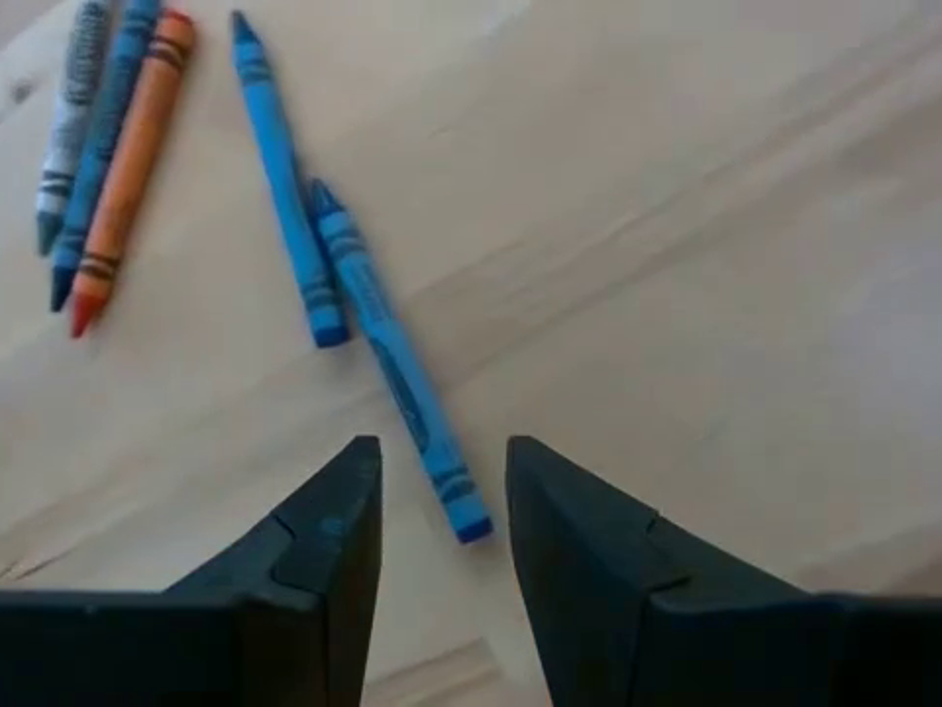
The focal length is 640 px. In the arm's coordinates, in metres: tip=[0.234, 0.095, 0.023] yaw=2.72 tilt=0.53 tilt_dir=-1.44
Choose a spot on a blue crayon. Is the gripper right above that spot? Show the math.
Blue crayon: at (417, 395)
Spot straight below the gripper: (482, 458)
Error right in the image ≈ -0.014 m
Error up in the image ≈ 0.014 m
Image right, in the arm's axes = (cos(yaw), sin(yaw)) = (cos(2.72), sin(2.72)) = (-0.912, 0.409)
Image up, in the arm's axes = (-sin(yaw), cos(yaw)) = (-0.409, -0.912)
Move = error right × image right + error up × image up = -0.014 × (-0.912, 0.409) + 0.014 × (-0.409, -0.912) = (0.007, -0.018) m
Goal = tip + move = (0.234, 0.095) + (0.007, -0.018) = (0.241, 0.077) m
Distance to move = √(0.007² + (-0.018)²) = 0.019 m
Lined up (within 0.02 m)? 0.019 < 0.02, so yes
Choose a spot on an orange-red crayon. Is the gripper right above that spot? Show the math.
Orange-red crayon: at (173, 42)
Spot straight below the gripper: (482, 458)
Error right in the image ≈ -0.080 m
Error up in the image ≈ 0.109 m
Image right, in the arm's axes = (cos(yaw), sin(yaw)) = (cos(2.72), sin(2.72)) = (-0.912, 0.409)
Image up, in the arm's axes = (-sin(yaw), cos(yaw)) = (-0.409, -0.912)
Move = error right × image right + error up × image up = -0.080 × (-0.912, 0.409) + 0.109 × (-0.409, -0.912) = (0.028, -0.132) m
Goal = tip + move = (0.234, 0.095) + (0.028, -0.132) = (0.262, -0.037) m
Distance to move = √(0.028² + (-0.132)²) = 0.135 m
Lined up (within 0.02 m)? 0.135 ≥ 0.02, so no
